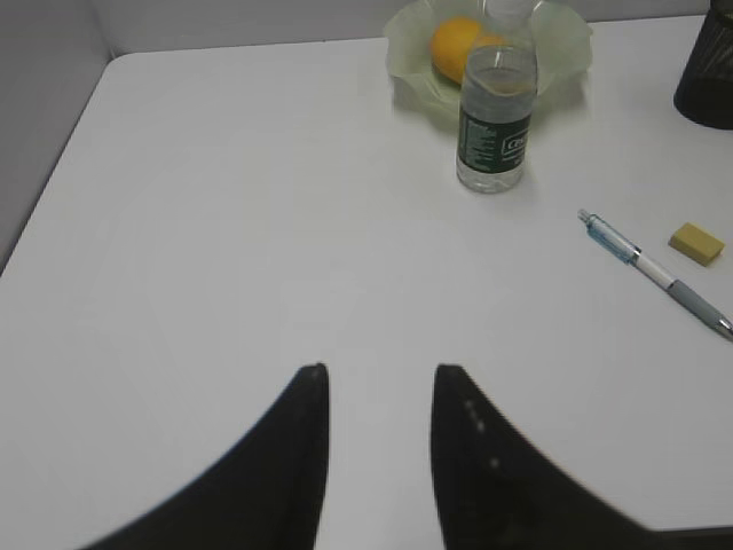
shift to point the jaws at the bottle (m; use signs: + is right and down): (0.095, -0.045)
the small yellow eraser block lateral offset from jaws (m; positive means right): 0.251
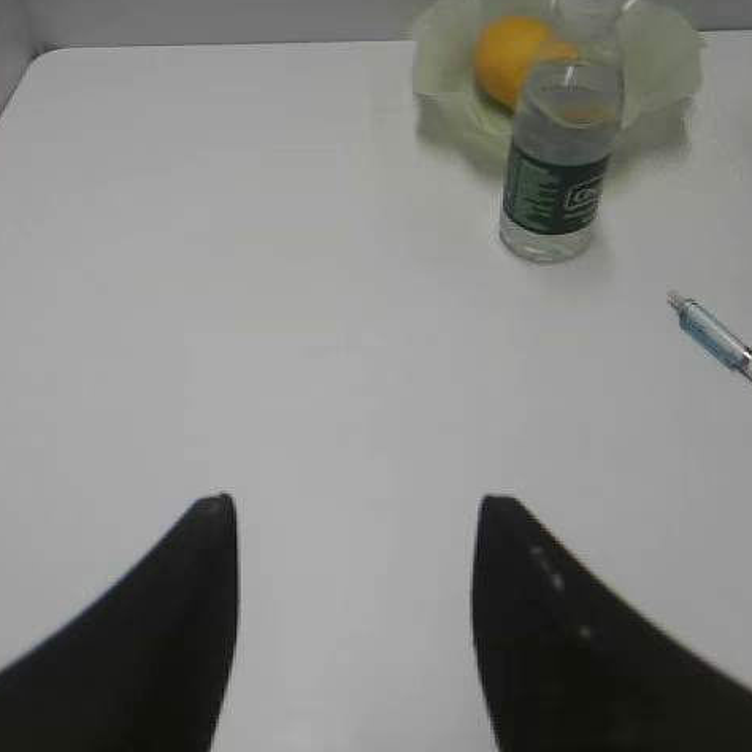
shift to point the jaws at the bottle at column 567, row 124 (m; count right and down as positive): (0.121, -0.031)
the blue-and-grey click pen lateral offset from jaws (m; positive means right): 0.203
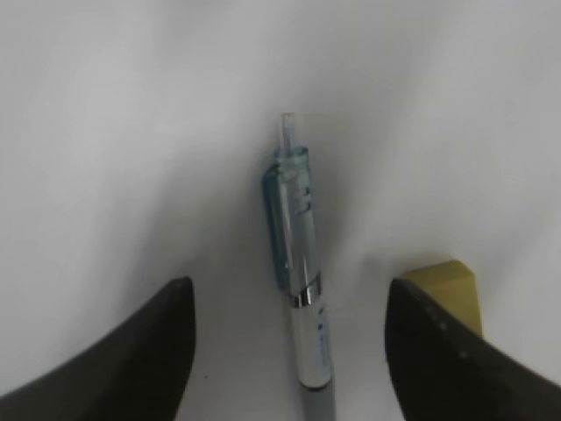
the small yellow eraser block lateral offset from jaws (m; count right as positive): 0.053
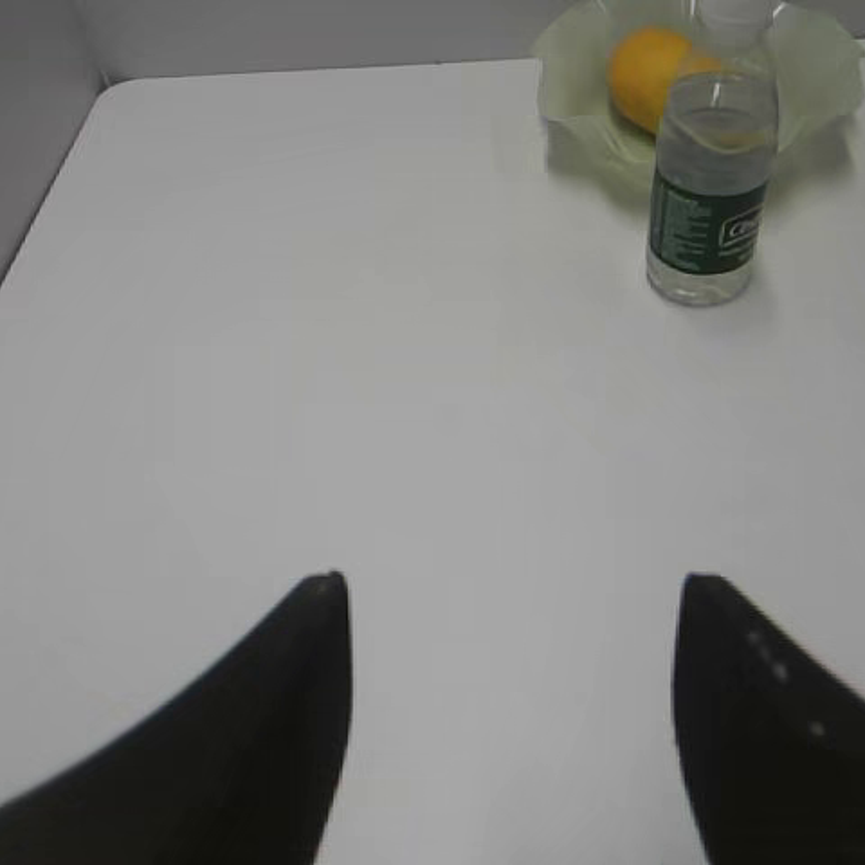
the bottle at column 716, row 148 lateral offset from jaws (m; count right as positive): 0.104
